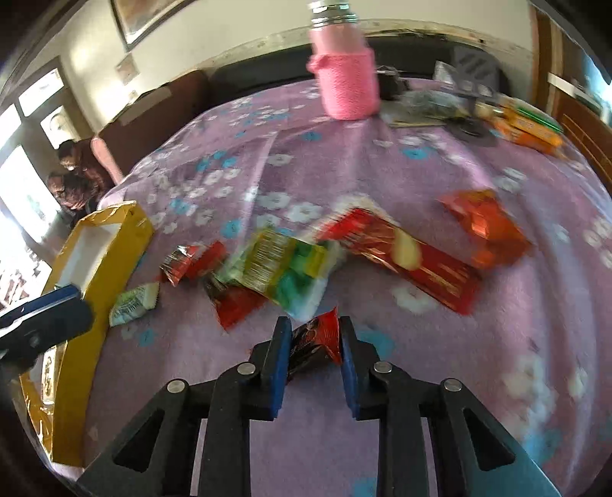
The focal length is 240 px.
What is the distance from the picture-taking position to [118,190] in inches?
11.96

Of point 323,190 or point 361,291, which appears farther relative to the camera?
point 323,190

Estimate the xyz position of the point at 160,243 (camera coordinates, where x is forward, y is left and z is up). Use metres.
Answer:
(0.217, 0.155, 0.008)

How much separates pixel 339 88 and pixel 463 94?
15.9 cm

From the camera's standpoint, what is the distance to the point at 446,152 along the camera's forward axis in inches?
7.80

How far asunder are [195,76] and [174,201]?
1.69m

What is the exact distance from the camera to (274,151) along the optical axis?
0.817ft

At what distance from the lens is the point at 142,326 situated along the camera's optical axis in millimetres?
156

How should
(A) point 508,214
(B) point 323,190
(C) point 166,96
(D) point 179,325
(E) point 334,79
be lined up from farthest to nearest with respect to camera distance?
(C) point 166,96 → (E) point 334,79 → (B) point 323,190 → (D) point 179,325 → (A) point 508,214

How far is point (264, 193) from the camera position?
0.694 feet

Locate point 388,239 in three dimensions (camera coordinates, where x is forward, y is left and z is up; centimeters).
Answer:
(13.8, -5.0, 0.6)

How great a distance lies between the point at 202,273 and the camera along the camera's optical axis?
15.2cm

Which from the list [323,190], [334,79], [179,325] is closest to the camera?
[179,325]

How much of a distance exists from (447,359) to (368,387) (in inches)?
2.52

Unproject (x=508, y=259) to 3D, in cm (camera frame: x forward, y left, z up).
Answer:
(10.3, -12.3, -0.4)

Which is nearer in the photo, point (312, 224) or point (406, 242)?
point (406, 242)

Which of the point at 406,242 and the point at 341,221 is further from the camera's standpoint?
the point at 341,221

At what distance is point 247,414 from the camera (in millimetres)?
58

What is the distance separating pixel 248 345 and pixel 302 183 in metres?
0.14

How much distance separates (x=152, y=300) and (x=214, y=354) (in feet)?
0.26

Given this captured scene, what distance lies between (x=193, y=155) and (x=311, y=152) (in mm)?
222

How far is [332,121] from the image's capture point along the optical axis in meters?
0.29

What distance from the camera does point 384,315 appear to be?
4.87 inches
